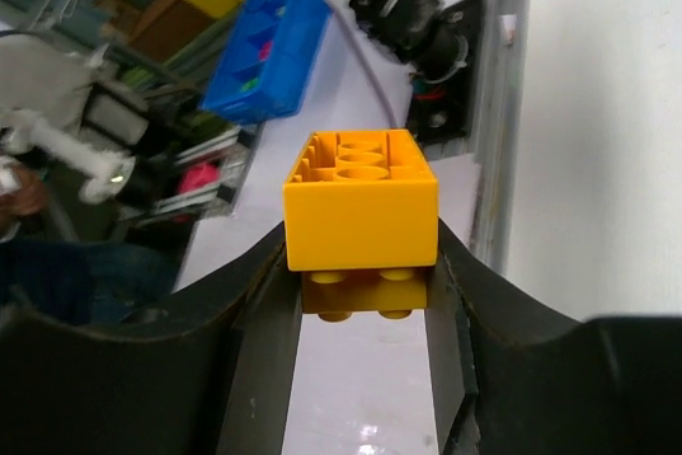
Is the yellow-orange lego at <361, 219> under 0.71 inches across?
no
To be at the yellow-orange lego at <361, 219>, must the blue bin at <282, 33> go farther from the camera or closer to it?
closer
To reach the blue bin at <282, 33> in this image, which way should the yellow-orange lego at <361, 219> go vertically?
up
